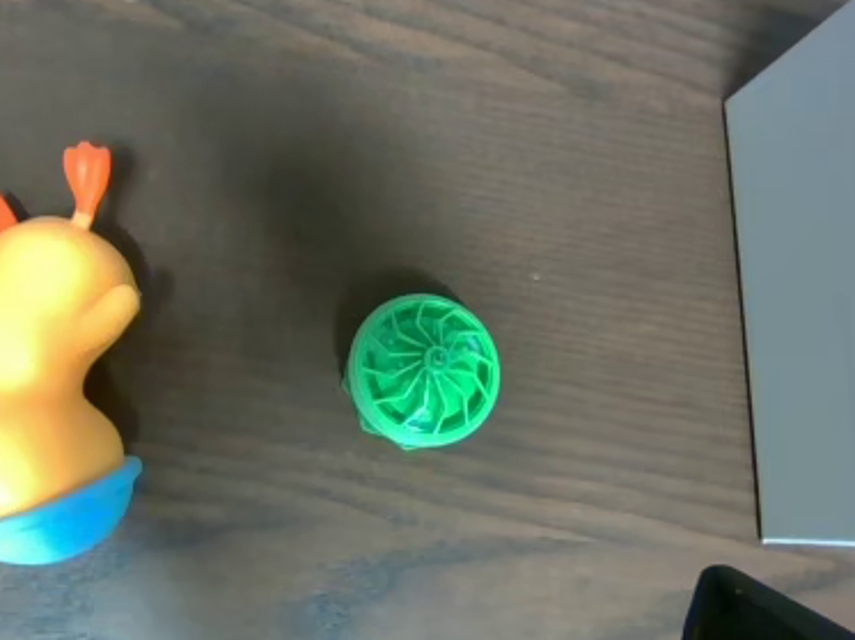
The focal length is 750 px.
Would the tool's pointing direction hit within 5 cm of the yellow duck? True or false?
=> false
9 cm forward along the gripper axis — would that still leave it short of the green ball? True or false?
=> true
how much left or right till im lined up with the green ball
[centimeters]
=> right: 3.4 cm
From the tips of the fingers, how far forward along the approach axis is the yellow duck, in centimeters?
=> 11.6 cm
